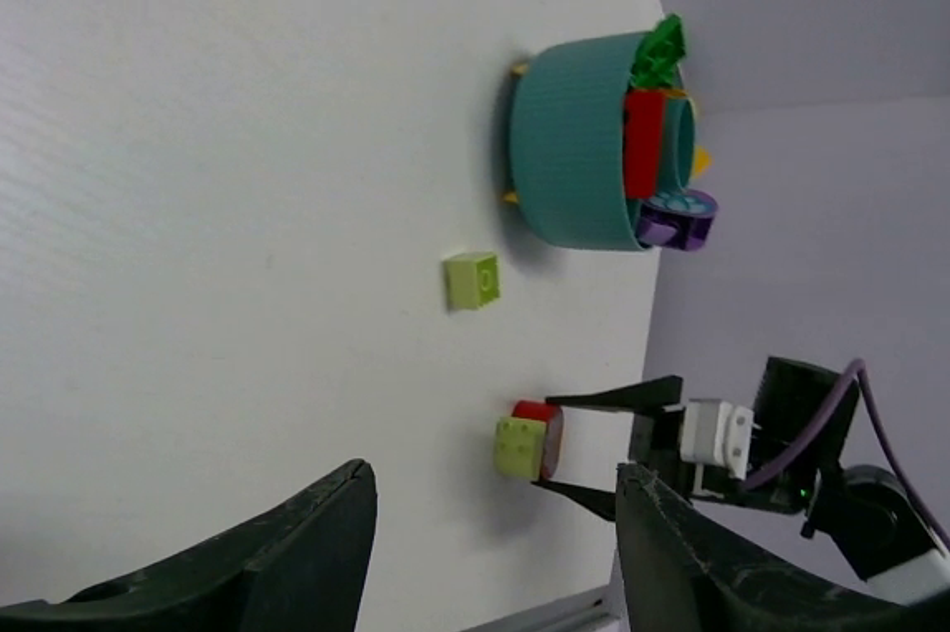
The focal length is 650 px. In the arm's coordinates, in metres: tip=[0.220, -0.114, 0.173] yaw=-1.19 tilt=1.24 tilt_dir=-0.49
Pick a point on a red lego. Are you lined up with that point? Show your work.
Red lego: pixel (646, 106)
Where the gripper would land if it went straight down: (60, 407)
Error right in the picture ≈ 0.303 m
Error up in the picture ≈ 0.138 m
Picture right, in the arm's axes = (cos(yaw), sin(yaw)) = (cos(-1.19), sin(-1.19)) = (0.372, -0.928)
Picture up, in the arm's axes = (-sin(yaw), cos(yaw)) = (0.928, 0.372)
Move = error right × picture right + error up × picture up = 0.303 × (0.372, -0.928) + 0.138 × (0.928, 0.372) = (0.241, -0.230) m
Target = tip + move = (0.220, -0.114) + (0.241, -0.230) = (0.461, -0.344) m
Length of the move = √(0.241² + (-0.230)²) = 0.333 m
Lined up (within 0.02 m)? 0.333 ≥ 0.02, so no
